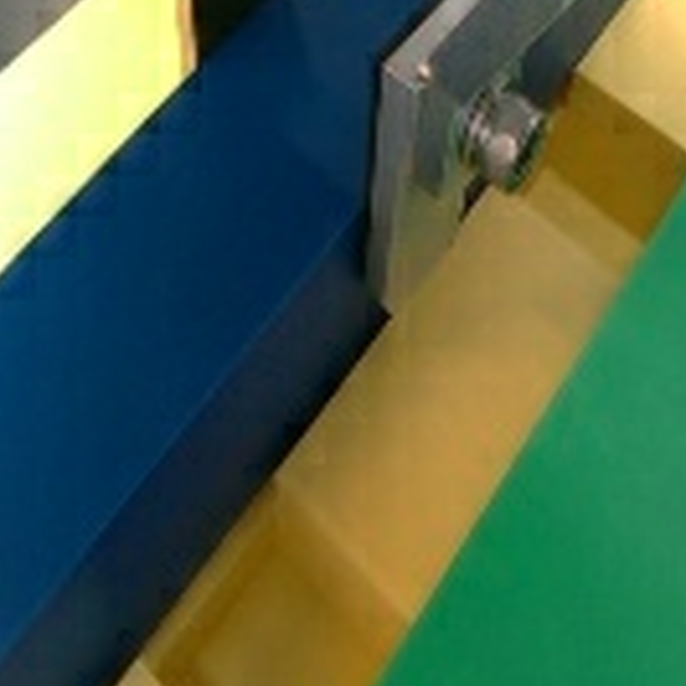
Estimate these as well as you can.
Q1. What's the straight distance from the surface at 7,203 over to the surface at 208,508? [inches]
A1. 2.7

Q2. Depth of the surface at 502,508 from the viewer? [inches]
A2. 4.5

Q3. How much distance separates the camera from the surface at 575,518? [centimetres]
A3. 11.4

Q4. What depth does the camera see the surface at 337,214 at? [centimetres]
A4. 13.8

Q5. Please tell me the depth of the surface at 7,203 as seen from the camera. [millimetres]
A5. 163

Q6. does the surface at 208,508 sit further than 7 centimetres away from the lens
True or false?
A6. True.

